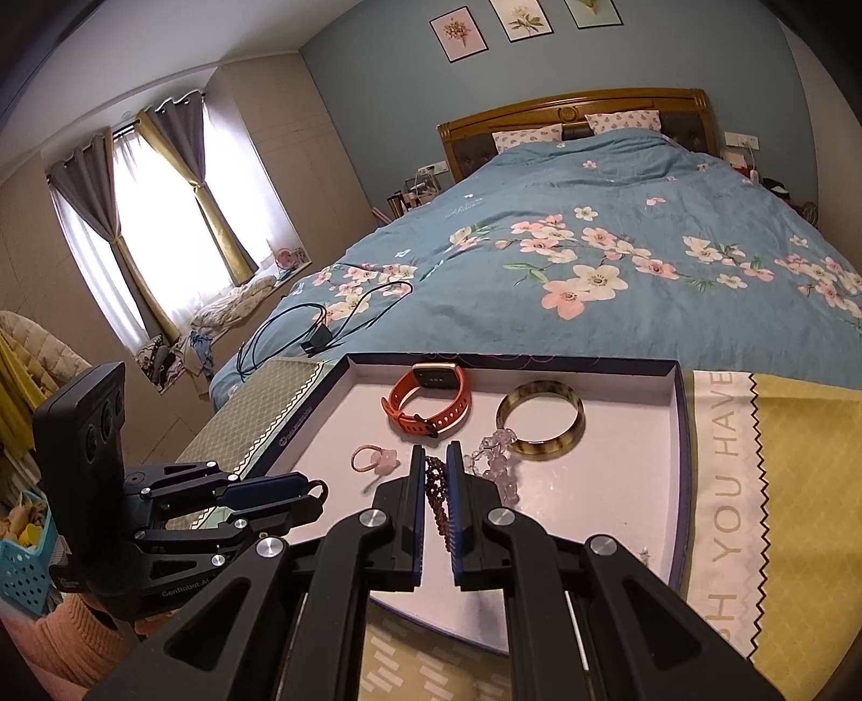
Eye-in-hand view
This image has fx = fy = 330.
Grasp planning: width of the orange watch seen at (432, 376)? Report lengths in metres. Close to 0.067 meters.
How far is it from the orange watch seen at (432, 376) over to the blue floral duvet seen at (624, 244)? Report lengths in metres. Somewhere around 0.546 meters.
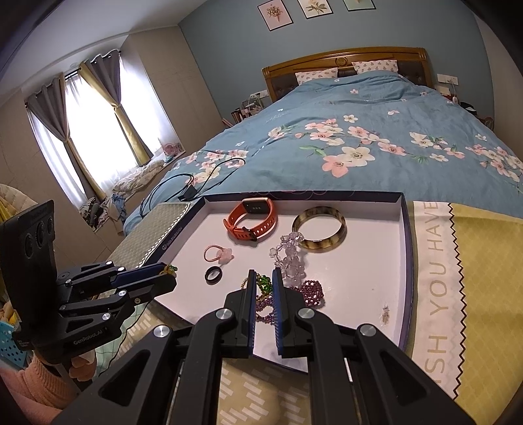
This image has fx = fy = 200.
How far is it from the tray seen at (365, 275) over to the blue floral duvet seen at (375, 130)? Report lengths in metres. Somewhere around 0.649 meters.
